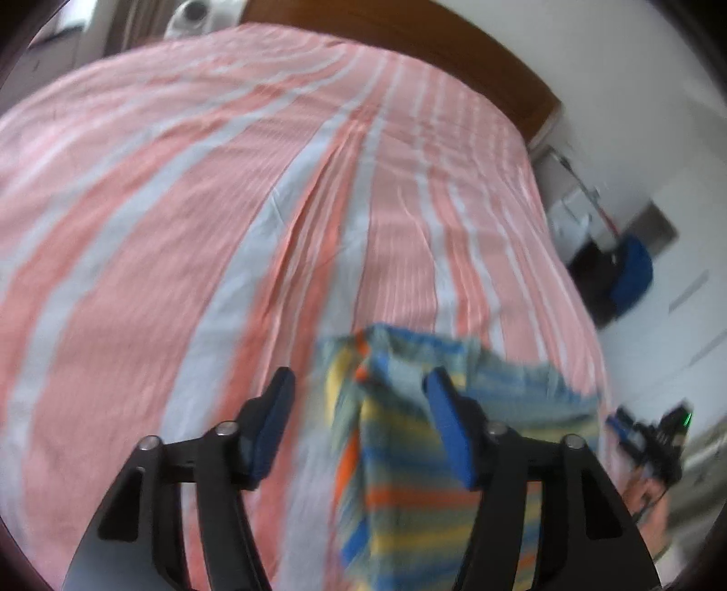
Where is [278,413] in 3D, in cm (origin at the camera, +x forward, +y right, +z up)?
(8.7, -2.8, -3.8)

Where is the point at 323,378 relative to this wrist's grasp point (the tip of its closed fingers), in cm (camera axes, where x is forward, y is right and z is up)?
(5.1, -2.6, -1.6)

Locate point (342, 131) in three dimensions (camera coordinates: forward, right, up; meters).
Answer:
(0.448, -0.036, 0.310)

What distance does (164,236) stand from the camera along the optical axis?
0.574ft

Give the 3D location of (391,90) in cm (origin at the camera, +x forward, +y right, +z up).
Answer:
(90.0, 11.7, 84.9)

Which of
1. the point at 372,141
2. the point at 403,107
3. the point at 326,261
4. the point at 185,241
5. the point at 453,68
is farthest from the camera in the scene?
the point at 453,68

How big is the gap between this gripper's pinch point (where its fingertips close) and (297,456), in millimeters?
68

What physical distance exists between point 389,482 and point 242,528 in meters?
0.123

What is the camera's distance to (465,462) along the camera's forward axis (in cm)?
6.6

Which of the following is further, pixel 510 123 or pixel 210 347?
pixel 510 123

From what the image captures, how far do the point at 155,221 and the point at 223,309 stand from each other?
104mm

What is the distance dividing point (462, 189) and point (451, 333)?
42.7 centimetres

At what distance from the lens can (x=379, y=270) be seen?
27.2cm

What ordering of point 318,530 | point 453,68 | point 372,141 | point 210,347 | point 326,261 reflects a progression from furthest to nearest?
point 453,68
point 372,141
point 326,261
point 210,347
point 318,530

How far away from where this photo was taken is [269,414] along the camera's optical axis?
8.1 centimetres

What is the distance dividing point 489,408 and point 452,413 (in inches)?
7.23

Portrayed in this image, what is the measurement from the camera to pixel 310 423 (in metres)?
0.159

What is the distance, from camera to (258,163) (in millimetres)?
277

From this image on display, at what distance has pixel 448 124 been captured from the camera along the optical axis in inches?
37.17

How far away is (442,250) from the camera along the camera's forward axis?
0.359 meters

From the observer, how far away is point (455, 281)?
0.331m

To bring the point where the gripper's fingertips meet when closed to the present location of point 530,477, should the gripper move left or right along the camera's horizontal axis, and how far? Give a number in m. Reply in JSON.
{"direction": "right", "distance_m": 0.049}

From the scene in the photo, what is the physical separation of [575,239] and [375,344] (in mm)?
1798

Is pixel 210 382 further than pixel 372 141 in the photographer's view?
No

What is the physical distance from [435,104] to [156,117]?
1.075m

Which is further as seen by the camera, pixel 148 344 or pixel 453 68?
pixel 453 68

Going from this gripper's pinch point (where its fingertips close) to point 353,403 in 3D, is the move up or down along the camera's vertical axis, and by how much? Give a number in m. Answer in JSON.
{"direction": "down", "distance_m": 0.029}
